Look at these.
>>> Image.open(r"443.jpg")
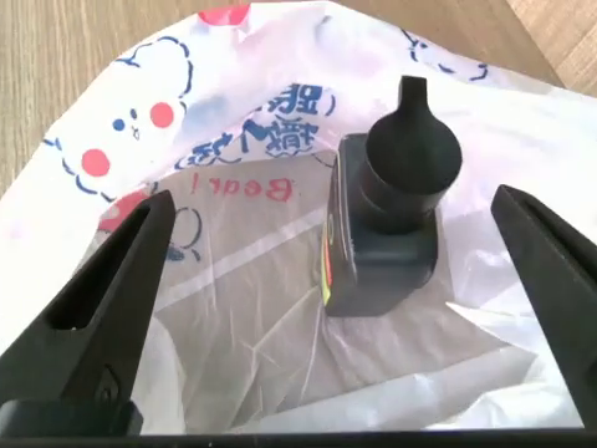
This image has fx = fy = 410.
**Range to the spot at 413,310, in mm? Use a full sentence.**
The scene depth at the spot at 413,310 is 245 millimeters.

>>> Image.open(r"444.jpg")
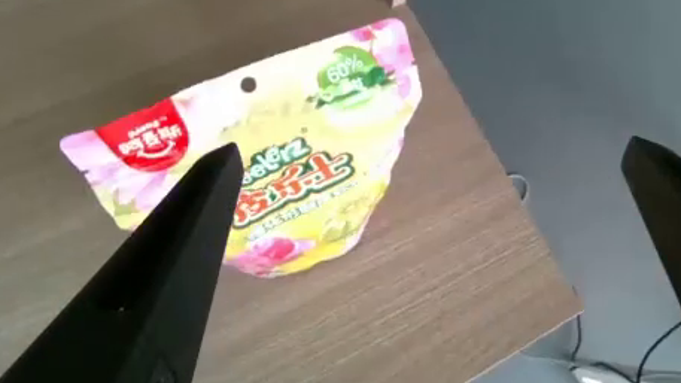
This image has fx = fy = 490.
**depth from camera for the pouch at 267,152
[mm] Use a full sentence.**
In this image, the depth of the pouch at 267,152 is roughly 267 millimeters.

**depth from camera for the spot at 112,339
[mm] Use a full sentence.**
The camera sees the spot at 112,339 at a depth of 73 millimeters.

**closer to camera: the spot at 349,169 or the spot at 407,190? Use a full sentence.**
Of the spot at 407,190 and the spot at 349,169, the one nearer the lens is the spot at 349,169.

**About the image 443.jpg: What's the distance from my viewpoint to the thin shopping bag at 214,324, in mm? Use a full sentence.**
The thin shopping bag at 214,324 sits 236 millimeters from the camera.

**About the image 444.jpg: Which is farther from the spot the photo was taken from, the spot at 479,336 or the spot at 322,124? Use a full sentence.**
Comparing how far the spot at 479,336 and the spot at 322,124 are from the camera, the farther is the spot at 479,336.

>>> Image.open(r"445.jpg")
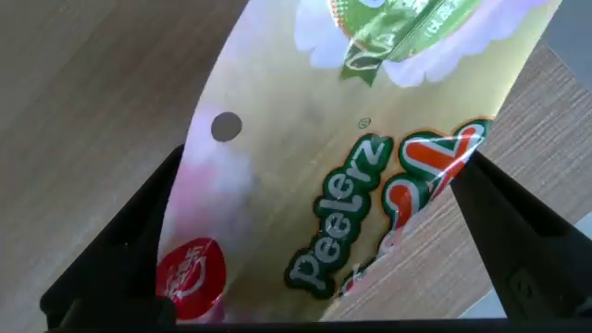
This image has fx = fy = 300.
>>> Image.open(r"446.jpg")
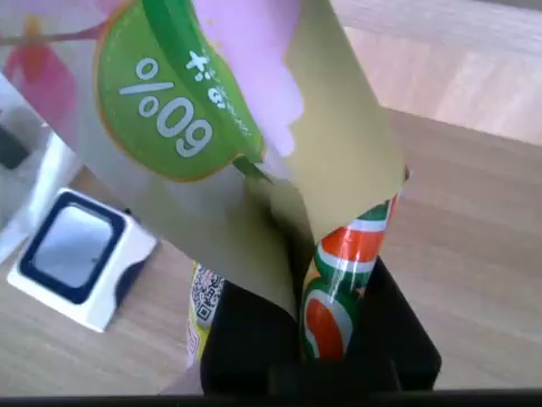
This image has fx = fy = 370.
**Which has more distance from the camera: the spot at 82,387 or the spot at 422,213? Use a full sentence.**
For the spot at 422,213 versus the spot at 82,387, the deeper object is the spot at 422,213.

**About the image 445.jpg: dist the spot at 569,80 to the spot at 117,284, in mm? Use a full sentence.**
A straight line from the spot at 569,80 to the spot at 117,284 would be 312 millimeters long.

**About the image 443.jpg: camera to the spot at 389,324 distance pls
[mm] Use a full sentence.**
The distance from the camera to the spot at 389,324 is 241 millimeters.

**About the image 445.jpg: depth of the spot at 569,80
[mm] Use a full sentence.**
Seen from the camera, the spot at 569,80 lies at a depth of 229 millimeters.

